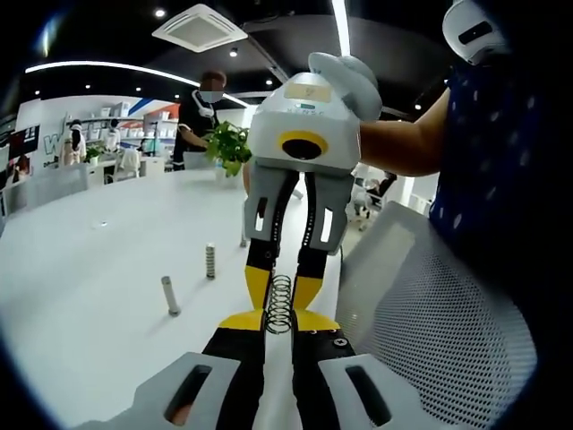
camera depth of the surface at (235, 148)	30.8 in
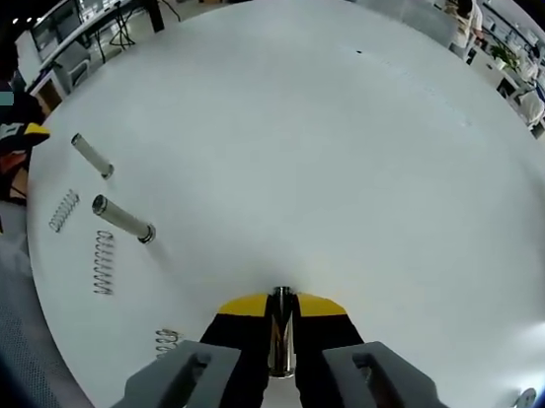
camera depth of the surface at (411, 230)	5.5 in
